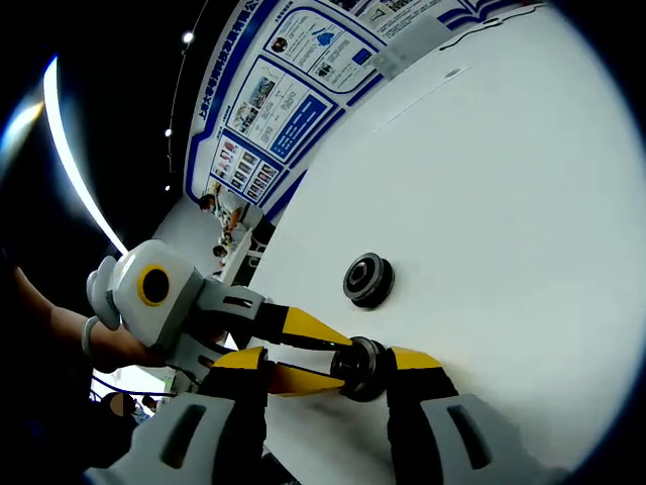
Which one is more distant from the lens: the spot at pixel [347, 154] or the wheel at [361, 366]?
The spot at pixel [347, 154]

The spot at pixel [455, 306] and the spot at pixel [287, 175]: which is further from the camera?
The spot at pixel [287, 175]

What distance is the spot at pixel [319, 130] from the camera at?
Around 86.7 inches

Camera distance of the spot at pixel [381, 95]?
Around 26.1 inches

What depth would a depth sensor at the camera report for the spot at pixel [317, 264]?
Around 11.5 inches

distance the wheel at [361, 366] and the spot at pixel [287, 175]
Around 119.5 inches

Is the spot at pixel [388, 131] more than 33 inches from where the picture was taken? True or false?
False

